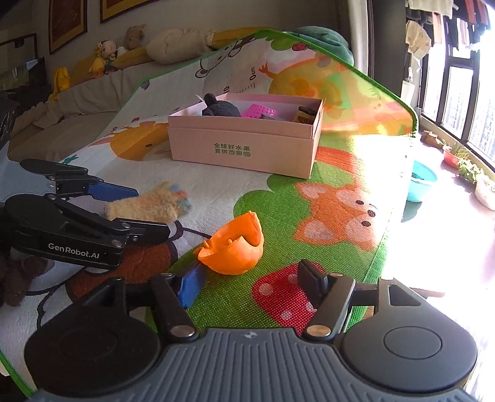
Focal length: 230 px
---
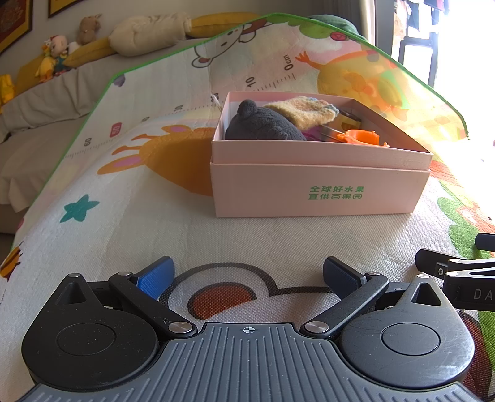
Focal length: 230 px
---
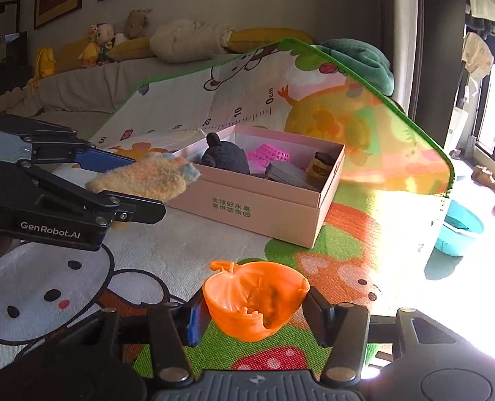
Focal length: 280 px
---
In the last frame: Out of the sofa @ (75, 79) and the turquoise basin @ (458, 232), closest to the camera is the turquoise basin.
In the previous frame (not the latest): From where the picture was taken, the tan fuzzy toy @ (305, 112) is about 23cm away.
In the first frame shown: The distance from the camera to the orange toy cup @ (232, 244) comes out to 12cm.
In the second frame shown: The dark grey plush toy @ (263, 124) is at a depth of 20cm.
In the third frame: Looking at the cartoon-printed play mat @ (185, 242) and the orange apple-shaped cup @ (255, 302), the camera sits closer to the orange apple-shaped cup.
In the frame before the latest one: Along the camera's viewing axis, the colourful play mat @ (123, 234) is 17cm out.
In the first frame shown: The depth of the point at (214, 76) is 69cm.
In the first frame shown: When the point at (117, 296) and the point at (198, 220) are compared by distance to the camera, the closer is the point at (117, 296).
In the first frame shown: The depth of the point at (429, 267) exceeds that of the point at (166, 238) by 57cm.
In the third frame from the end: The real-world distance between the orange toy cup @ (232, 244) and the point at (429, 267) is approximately 103cm.
